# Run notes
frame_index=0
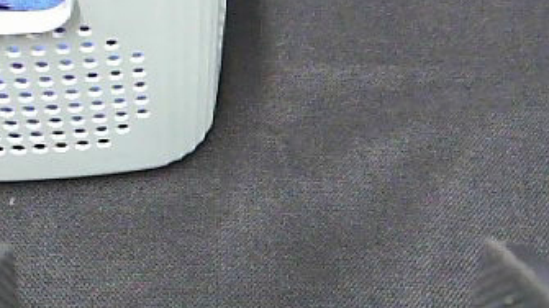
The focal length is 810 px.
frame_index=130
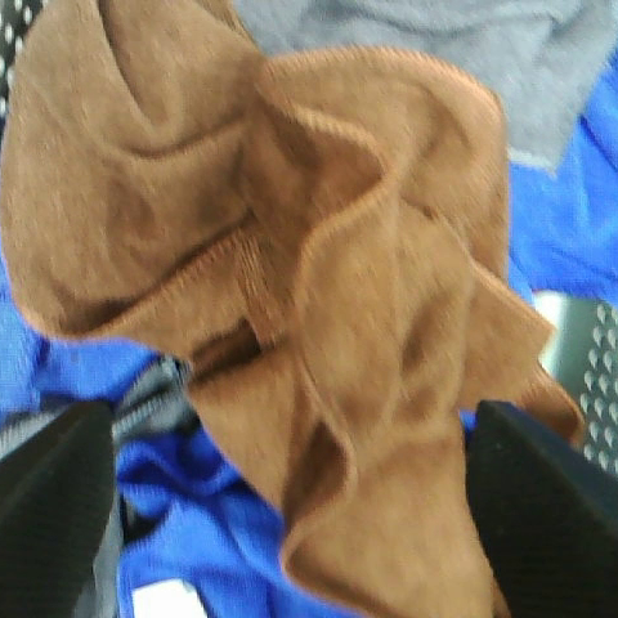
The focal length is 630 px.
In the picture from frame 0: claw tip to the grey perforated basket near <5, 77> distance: 0.258 m
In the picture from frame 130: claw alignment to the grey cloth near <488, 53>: Right by 0.079 m, then up by 0.067 m
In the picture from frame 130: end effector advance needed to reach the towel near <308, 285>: 0.040 m
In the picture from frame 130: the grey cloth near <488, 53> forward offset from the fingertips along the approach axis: 0.162 m
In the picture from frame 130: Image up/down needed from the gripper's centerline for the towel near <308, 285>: Up
